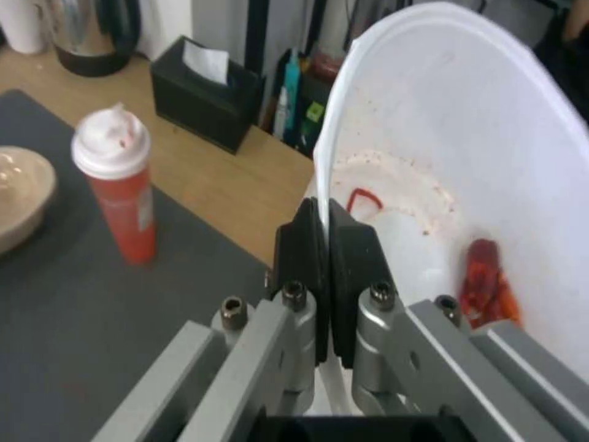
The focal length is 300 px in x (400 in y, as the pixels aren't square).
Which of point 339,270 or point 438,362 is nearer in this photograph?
point 438,362

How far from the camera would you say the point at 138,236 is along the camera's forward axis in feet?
1.52

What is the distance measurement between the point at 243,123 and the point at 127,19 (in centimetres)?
33.0

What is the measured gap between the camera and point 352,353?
0.321ft

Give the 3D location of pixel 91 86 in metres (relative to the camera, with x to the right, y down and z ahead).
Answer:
(-0.471, -0.231, 0.680)

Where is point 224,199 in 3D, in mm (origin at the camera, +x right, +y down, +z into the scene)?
(-148, -32, 612)

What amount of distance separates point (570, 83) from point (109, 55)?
104.3 cm

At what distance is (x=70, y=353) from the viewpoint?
0.42 metres

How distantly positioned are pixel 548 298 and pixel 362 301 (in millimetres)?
181

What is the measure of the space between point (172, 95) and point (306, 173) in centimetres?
31.7

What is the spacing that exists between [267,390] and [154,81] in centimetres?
67.4

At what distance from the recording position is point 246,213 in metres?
0.61

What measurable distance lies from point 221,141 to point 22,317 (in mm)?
405

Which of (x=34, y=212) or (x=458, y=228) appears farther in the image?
(x=34, y=212)

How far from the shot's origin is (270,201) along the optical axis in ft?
2.09

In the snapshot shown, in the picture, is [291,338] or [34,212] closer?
[291,338]

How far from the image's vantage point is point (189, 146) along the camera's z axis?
65.9cm

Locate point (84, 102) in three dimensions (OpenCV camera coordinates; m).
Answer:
(-0.467, -0.194, 0.651)

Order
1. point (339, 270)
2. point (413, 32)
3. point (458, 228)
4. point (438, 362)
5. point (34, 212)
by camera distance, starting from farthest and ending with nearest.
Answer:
1. point (34, 212)
2. point (458, 228)
3. point (413, 32)
4. point (339, 270)
5. point (438, 362)

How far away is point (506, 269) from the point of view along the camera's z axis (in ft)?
0.69

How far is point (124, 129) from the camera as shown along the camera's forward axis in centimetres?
36.4

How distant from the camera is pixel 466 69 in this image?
189 millimetres

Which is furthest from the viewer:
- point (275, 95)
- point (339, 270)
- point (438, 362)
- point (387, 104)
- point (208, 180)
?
point (275, 95)
